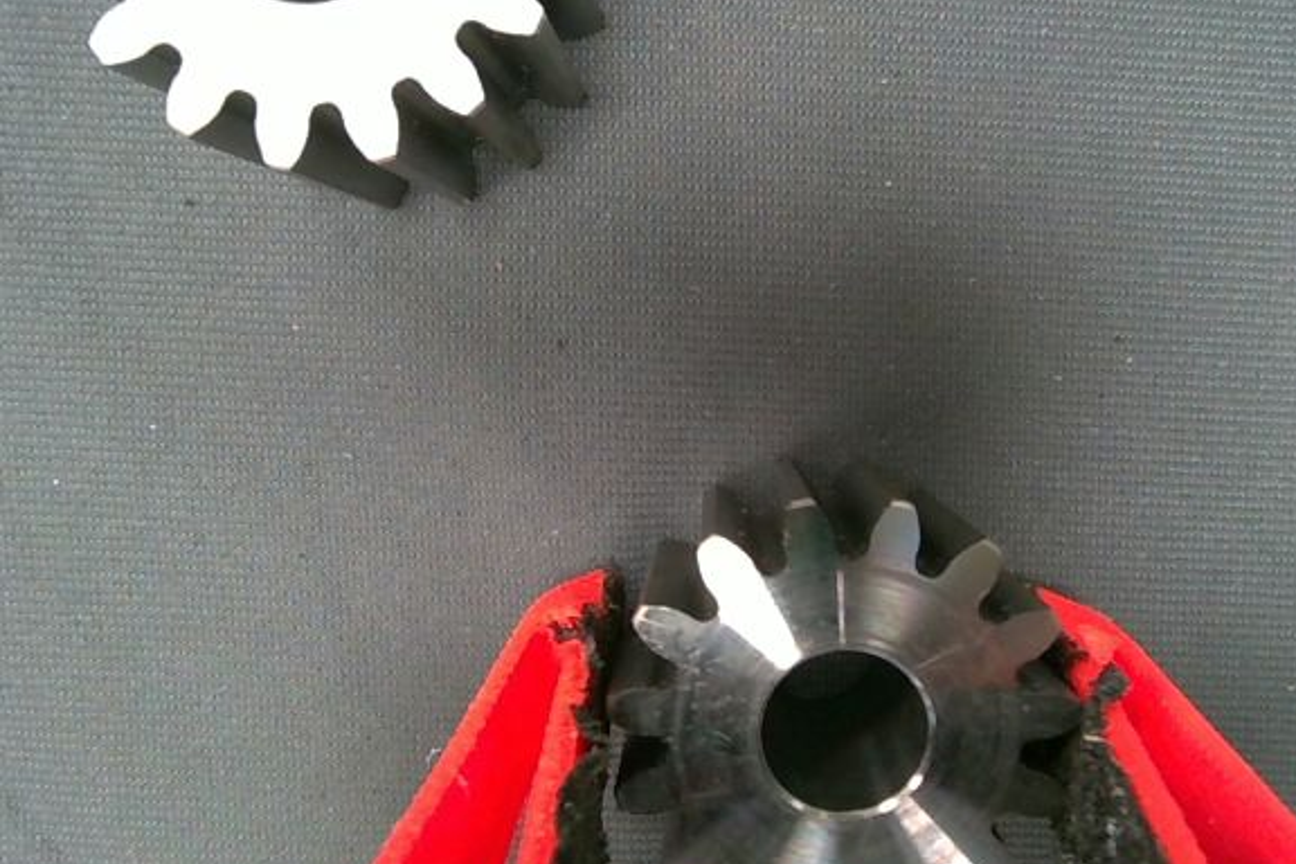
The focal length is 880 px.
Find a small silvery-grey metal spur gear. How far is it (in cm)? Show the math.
Location: (347, 16)
Opposite edges: (97, 27), (597, 27)
Span in pixels = 597 − 97 = 500 px
Physical span ≈ 4.3 cm
Distance from the camera = focal length × physical span / span in pixels = 880 × 4.3 / 500 = 7.6 cm
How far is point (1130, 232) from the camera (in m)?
0.096
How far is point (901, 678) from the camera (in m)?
0.077
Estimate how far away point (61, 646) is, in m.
0.098
